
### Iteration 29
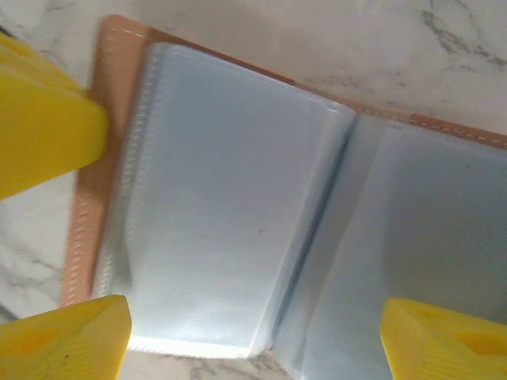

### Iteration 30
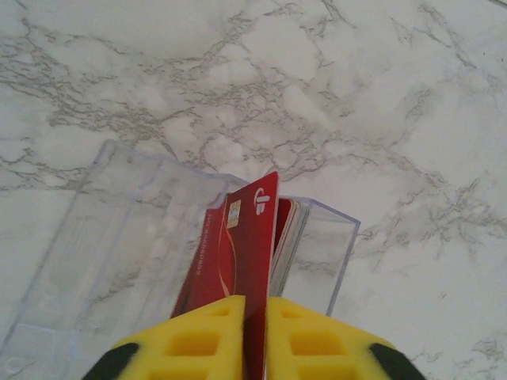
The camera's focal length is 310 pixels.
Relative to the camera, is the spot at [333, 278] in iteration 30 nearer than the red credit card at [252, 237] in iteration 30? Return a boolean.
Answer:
false
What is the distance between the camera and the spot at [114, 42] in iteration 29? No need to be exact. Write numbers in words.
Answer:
eight centimetres
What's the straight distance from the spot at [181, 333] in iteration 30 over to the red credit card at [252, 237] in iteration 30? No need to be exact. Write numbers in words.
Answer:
four centimetres
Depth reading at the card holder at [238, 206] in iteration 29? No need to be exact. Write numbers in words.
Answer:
ten centimetres
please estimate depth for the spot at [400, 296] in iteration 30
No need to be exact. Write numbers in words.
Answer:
twenty-six centimetres
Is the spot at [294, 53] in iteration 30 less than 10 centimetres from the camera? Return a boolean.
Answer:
false
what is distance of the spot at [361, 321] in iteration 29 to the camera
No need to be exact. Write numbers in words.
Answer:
ten centimetres
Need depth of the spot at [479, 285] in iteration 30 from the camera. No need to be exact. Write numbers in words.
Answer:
thirty centimetres
